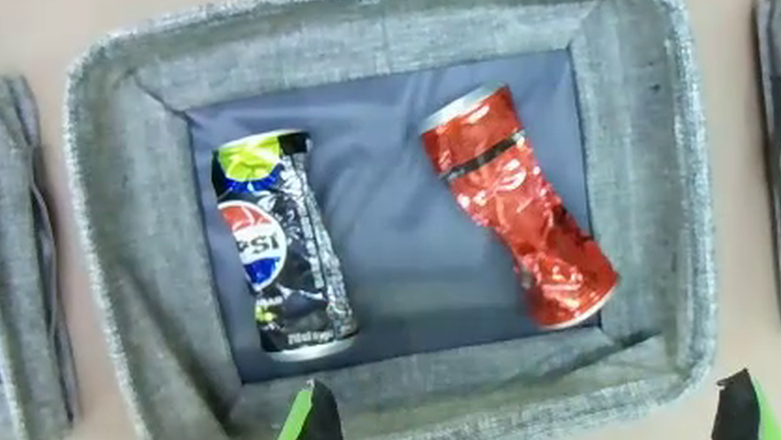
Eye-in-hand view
The longest measurement of the dark can seen at (259, 173) is around 0.110 meters.
Measured from the camera, the crushed red can seen at (474, 141) is 0.321 meters away.
